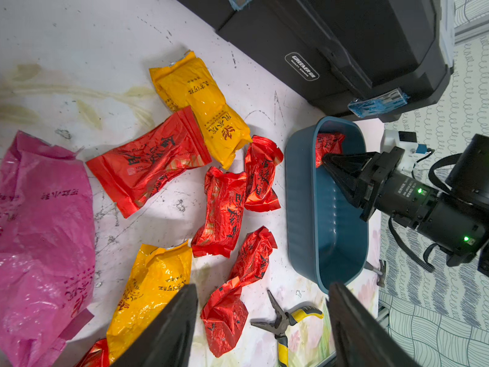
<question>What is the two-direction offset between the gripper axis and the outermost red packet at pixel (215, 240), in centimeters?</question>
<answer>left by 5.1 centimeters / down by 6.5 centimeters</answer>
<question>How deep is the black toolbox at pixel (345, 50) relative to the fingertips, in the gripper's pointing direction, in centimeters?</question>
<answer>20.9 centimeters</answer>
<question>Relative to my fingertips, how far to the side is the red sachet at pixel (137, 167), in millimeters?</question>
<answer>left by 113 millimeters</answer>
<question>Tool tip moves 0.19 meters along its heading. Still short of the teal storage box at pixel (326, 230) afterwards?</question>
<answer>yes</answer>
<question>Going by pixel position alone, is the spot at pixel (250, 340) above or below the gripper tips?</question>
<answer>below</answer>
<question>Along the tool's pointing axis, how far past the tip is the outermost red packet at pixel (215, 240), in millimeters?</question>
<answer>105 millimeters</answer>
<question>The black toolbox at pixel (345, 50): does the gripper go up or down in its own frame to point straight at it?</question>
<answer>up</answer>
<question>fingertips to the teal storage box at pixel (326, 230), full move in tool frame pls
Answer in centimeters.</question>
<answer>right by 12.7 centimeters / down by 18.1 centimeters / forward by 25.9 centimeters</answer>
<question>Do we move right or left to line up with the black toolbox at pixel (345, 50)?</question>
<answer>right</answer>
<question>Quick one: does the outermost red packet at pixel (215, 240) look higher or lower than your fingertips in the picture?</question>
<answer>higher</answer>
